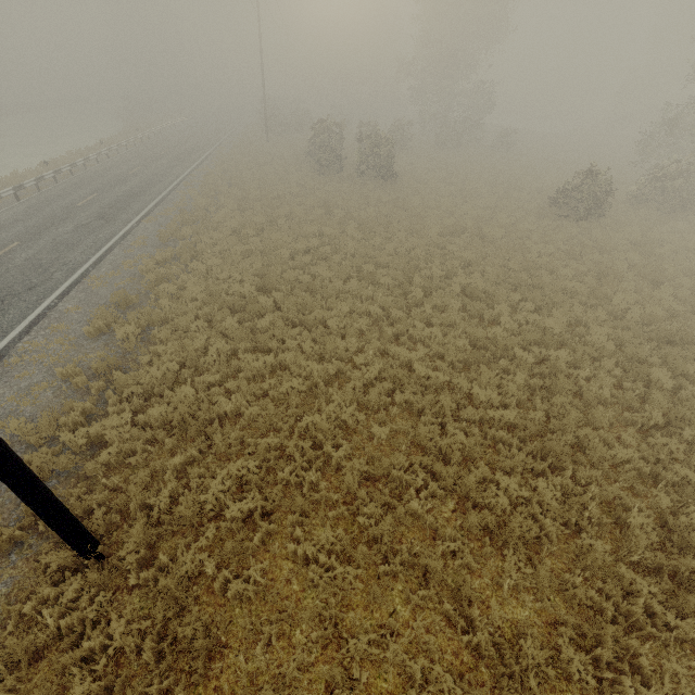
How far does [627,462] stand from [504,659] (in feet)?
16.5

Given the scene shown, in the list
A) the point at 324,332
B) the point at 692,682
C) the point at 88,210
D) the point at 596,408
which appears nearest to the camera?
the point at 692,682

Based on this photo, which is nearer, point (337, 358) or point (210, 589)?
point (210, 589)

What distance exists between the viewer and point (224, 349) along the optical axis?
32.5 feet

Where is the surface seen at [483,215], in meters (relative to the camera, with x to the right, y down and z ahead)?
(7.73, -7.48, 19.70)

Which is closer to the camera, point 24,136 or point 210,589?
point 210,589

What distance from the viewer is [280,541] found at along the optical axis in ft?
20.3

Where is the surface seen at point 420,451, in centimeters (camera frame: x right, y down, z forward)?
(163, 230, 772)

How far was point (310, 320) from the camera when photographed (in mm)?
10836

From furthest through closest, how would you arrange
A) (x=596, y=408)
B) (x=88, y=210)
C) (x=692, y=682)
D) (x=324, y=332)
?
(x=88, y=210) > (x=324, y=332) > (x=596, y=408) > (x=692, y=682)

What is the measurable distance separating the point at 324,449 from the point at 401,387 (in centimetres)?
277

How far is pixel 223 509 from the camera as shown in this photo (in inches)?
259

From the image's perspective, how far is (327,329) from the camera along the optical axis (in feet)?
35.2

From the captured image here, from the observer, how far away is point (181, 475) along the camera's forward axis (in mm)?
7129

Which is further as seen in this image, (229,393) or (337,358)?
(337,358)

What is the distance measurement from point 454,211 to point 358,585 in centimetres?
1965

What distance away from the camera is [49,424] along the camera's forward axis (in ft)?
24.2

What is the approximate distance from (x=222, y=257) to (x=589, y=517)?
1485 cm

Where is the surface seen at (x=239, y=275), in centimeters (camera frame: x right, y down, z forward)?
(-403, -269, 1295)

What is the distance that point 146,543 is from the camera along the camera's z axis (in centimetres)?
590

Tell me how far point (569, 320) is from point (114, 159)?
34.9 meters
